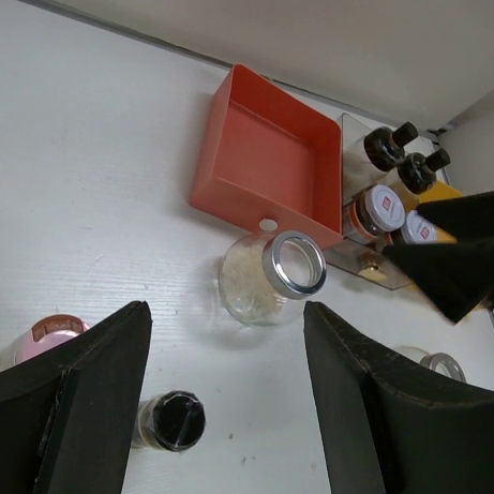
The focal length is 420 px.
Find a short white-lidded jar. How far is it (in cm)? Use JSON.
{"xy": [374, 213], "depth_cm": 51.9}
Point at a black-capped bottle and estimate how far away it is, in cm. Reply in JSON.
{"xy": [376, 152], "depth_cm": 55.2}
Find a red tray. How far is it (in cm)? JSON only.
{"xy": [269, 165], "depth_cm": 58.2}
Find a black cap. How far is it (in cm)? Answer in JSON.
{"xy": [405, 134], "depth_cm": 53.5}
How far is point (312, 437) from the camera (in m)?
0.468
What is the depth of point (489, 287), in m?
0.303
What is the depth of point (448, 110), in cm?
85.3
